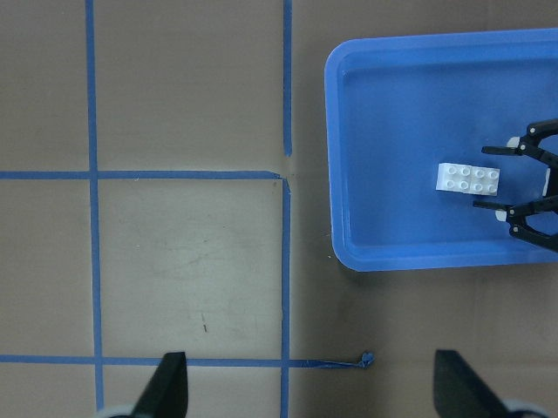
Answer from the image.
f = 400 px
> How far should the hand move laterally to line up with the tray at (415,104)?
150 mm to the right
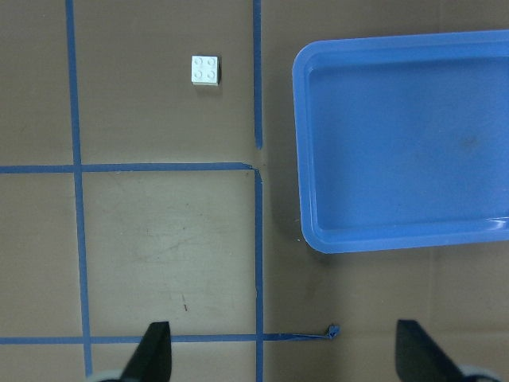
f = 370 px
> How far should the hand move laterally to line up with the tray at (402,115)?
181 mm to the right
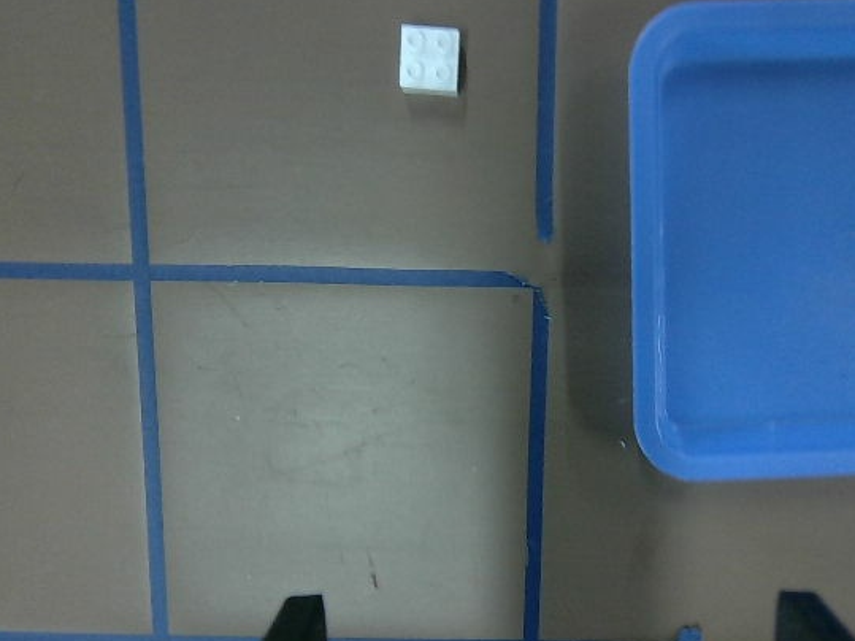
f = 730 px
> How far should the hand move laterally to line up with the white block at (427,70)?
52 mm to the left
